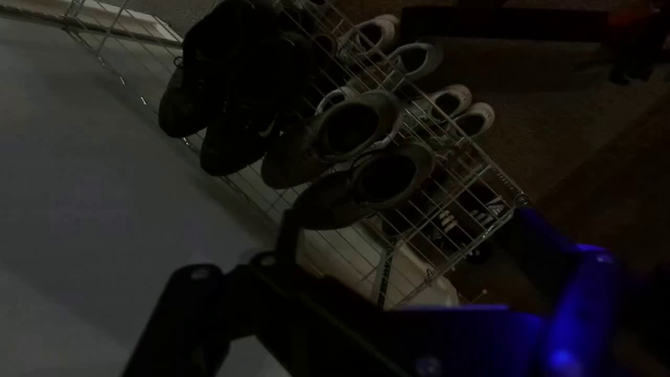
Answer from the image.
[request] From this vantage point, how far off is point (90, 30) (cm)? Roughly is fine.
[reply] 44
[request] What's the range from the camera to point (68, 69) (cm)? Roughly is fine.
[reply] 37
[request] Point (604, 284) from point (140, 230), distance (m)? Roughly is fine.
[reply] 0.30
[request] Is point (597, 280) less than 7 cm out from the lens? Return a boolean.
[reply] False
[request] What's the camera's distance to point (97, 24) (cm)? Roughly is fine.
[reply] 43
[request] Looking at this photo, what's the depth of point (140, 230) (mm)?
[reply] 295
